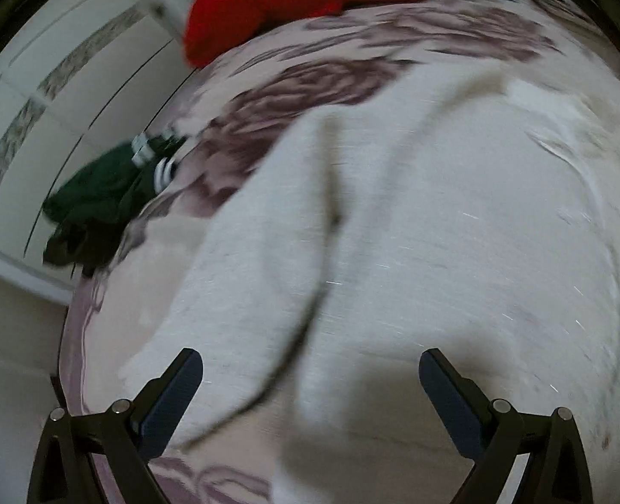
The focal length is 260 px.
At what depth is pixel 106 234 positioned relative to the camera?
0.407 metres

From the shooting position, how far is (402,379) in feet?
0.471

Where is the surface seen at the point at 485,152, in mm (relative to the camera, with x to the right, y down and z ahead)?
(156, -93, 185)

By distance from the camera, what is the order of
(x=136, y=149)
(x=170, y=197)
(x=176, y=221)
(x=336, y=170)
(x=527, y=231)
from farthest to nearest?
(x=136, y=149), (x=170, y=197), (x=176, y=221), (x=336, y=170), (x=527, y=231)

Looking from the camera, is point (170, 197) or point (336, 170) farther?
point (170, 197)

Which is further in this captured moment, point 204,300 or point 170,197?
point 170,197

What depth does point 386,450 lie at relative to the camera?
0.434 feet

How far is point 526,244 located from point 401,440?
16.4 centimetres

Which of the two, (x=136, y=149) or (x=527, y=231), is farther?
(x=136, y=149)

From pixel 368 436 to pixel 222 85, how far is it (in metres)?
0.742

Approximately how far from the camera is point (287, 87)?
39.2cm

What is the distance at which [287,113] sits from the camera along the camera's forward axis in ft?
1.122

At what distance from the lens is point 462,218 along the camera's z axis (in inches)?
6.63

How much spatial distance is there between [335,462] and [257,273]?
0.514ft

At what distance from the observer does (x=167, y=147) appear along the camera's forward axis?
0.447 metres

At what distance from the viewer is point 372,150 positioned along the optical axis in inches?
8.23

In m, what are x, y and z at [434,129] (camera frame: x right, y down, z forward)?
(0.116, -0.119, 0.209)

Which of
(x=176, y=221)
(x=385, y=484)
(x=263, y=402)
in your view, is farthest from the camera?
(x=176, y=221)

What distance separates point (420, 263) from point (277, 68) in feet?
1.699

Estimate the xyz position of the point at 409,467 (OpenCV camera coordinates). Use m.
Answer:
(0.068, 0.143, 0.122)

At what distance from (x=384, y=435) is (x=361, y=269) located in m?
0.116

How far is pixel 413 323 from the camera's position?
0.497ft

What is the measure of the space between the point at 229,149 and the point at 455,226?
31.5cm
